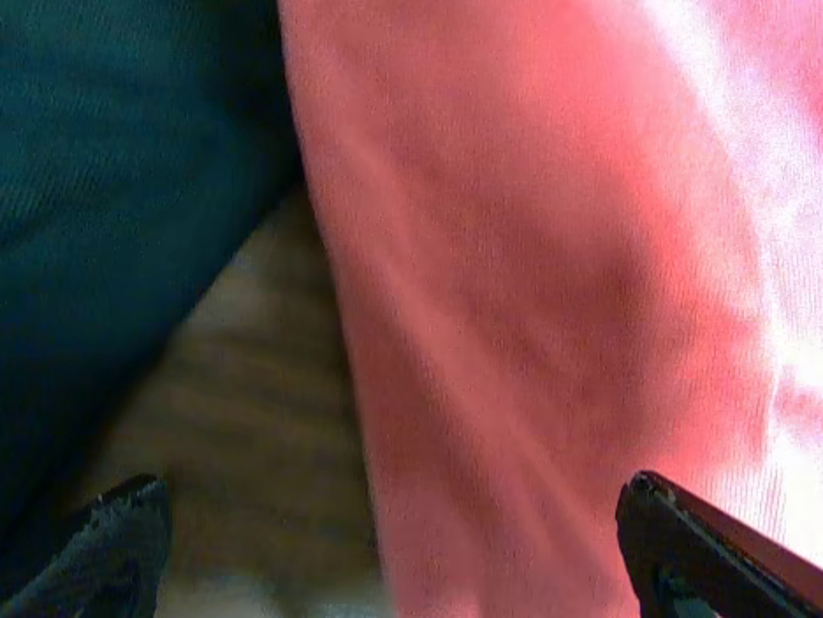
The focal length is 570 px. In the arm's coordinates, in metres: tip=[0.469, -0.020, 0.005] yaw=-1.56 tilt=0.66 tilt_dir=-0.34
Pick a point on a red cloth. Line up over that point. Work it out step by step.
Red cloth: pixel (570, 338)
Going straight down, the gripper lands at: (373, 490)
Error right in the picture ≈ 0.038 m
Error up in the picture ≈ 0.029 m
Picture right, in the arm's axes = (cos(yaw), sin(yaw)) = (cos(-1.56), sin(-1.56)) = (0.011, -1.000)
Picture up, in the arm's axes = (-sin(yaw), cos(yaw)) = (1.000, 0.011)
Move = error right · picture right + error up · picture up = 0.038 · (0.011, -1.000) + 0.029 · (1.000, 0.011) = (0.029, -0.038) m
New position = tip + move = (0.469, -0.020) + (0.029, -0.038) = (0.498, -0.058) m
Distance to move = √(0.029² + (-0.038)²) = 0.048 m
Lined up before the move (within 0.02 m)? 0.048 ≥ 0.02, so no
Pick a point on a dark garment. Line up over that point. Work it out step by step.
Dark garment: pixel (78, 166)
Going straight down, the gripper lands at: (373, 490)
Error right in the picture ≈ -0.053 m
Error up in the picture ≈ 0.056 m
Picture right, in the arm's axes = (cos(yaw), sin(yaw)) = (cos(-1.56), sin(-1.56)) = (0.011, -1.000)
Picture up, in the arm's axes = (-sin(yaw), cos(yaw)) = (1.000, 0.011)
Move = error right · picture right + error up · picture up = -0.053 · (0.011, -1.000) + 0.056 · (1.000, 0.011) = (0.055, 0.054) m
New position = tip + move = (0.469, -0.020) + (0.055, 0.054) = (0.524, 0.034) m
Distance to move = √(0.055² + 0.054²) = 0.077 m
Lined up before the move (within 0.02 m)? 0.077 ≥ 0.02, so no
